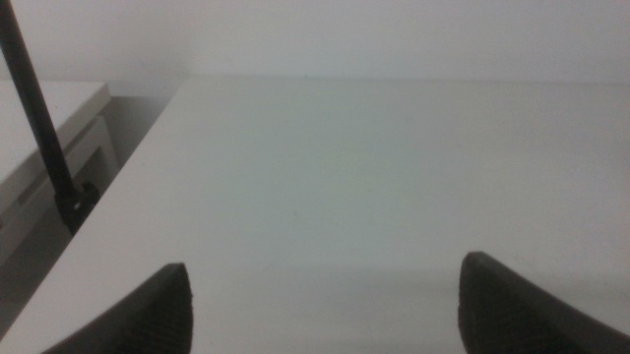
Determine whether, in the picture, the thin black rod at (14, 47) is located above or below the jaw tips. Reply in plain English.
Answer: The thin black rod at (14, 47) appears above the jaw tips in the picture.
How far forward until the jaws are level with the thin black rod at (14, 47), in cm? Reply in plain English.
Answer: Only counting the approach direction, the thin black rod at (14, 47) is forward of the fingertip plane by 31.6 cm.
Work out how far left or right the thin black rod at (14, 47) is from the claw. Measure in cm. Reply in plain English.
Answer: The arm's lateral step to align the jaws with the thin black rod at (14, 47) is 27.1 cm to the left.
